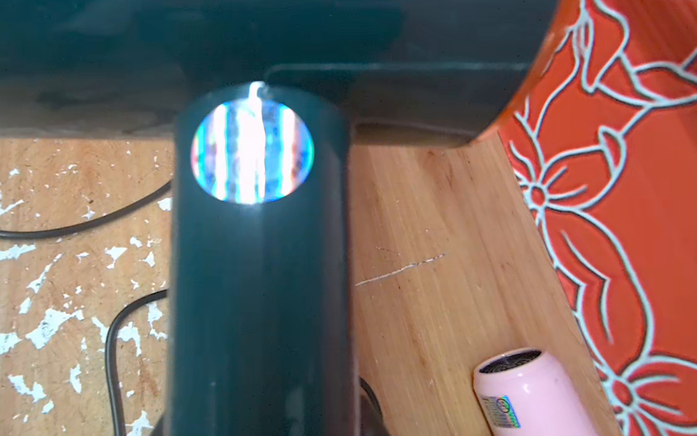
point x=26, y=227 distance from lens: 23 cm
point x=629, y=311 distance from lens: 56 cm
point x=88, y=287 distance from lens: 25 cm
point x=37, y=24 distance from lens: 5 cm
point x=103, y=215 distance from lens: 26 cm
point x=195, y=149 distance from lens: 6 cm
